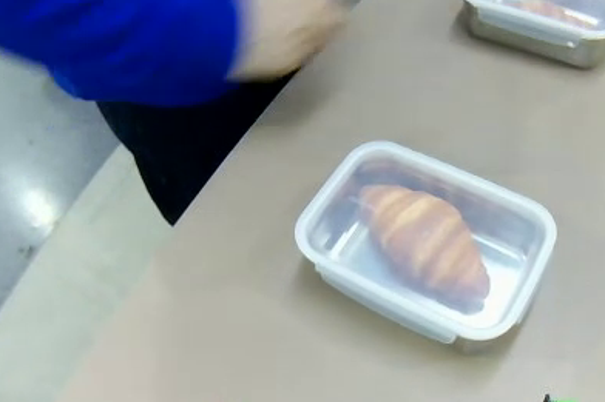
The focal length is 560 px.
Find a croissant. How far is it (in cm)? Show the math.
Position in the image: (426, 237)
Endpoints: (362, 209), (489, 276)
Apparent span = sqrt((489 - 362)**2 + (276 - 209)**2) = 144 px
True span ~ 12.9 cm
Distance from the camera = focal length * true span / apparent span = 560 * 12.9 / 144 = 50.2 cm
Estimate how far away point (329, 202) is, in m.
0.477
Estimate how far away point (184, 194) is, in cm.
71.5
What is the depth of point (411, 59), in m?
0.627
